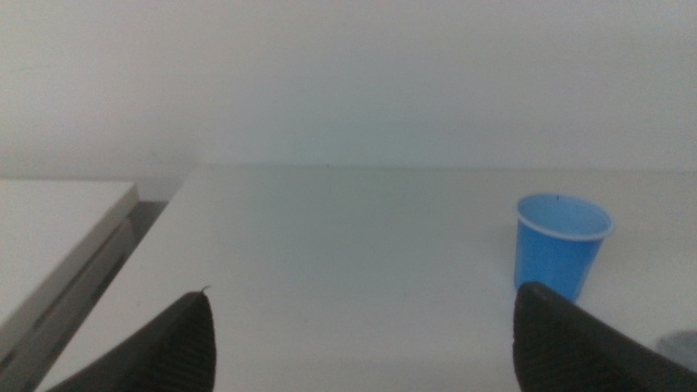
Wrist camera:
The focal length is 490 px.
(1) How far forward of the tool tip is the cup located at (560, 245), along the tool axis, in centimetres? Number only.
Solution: 22.2
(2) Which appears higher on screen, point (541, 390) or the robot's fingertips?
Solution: the robot's fingertips
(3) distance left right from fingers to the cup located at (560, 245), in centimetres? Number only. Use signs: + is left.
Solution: -15.1
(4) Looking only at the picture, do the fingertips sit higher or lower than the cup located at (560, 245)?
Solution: lower
